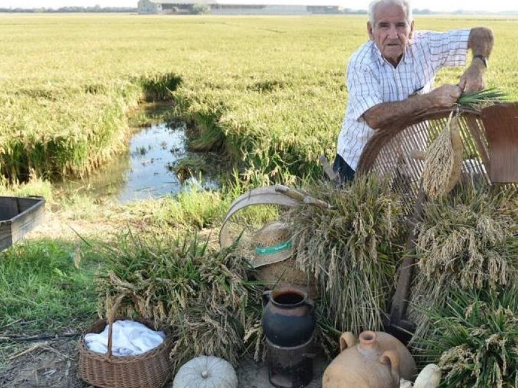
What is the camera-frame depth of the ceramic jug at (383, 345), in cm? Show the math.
Edge pixels: (341, 334), (417, 371)
Actual size parallel to the image plane ~ 41.8 cm
Size in the image = sqrt((417 - 341)**2 + (371 - 334)**2) = 85 px
Focal length ~ 540 px
Distance = focal length * actual size / size in the image = 540 * 41.8 / 85 = 265.6 cm
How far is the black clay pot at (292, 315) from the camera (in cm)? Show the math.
Edge pixels: (288, 289), (288, 347)
Actual size parallel to the image plane ~ 29.5 cm
Size in the image = 347 - 289 = 58 px
Distance = focal length * actual size / size in the image = 540 * 29.5 / 58 = 274.7 cm
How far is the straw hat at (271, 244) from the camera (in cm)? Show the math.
Edge pixels: (272, 222), (272, 264)
Actual size parallel to the image plane ~ 24.1 cm
Size in the image = 264 - 222 = 42 px
Distance = focal length * actual size / size in the image = 540 * 24.1 / 42 = 309.9 cm
